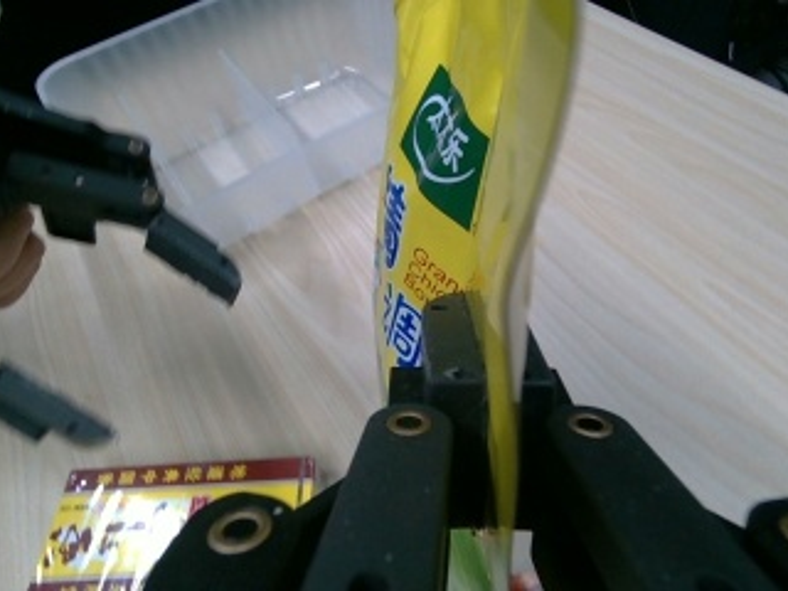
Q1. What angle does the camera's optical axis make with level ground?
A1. 52°

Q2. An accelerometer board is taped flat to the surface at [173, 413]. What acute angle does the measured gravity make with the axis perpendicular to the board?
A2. 0°

